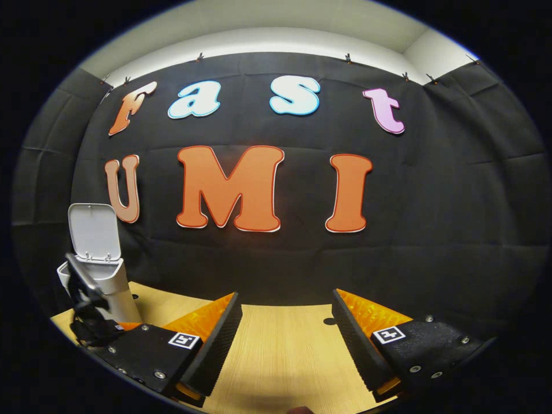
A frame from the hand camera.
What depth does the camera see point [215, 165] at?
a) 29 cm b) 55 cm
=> b
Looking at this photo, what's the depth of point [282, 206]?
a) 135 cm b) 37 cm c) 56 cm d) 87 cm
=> c
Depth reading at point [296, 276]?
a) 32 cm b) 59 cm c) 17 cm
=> b
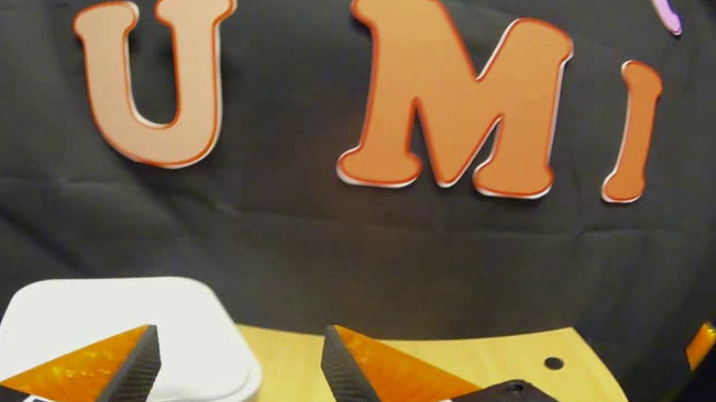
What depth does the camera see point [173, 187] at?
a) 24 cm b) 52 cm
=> b
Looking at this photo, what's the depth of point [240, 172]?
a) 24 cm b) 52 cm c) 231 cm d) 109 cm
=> b
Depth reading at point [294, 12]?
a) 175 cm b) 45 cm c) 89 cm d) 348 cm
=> b
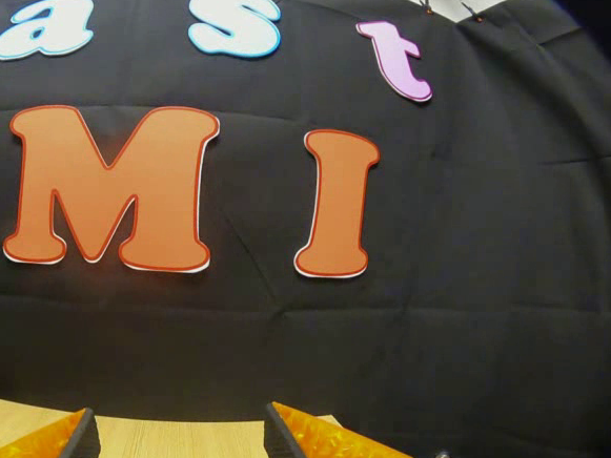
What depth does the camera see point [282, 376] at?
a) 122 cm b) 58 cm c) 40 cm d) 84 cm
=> b
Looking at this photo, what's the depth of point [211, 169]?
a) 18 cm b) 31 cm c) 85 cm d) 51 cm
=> d
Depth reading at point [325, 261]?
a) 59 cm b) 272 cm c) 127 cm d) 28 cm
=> a
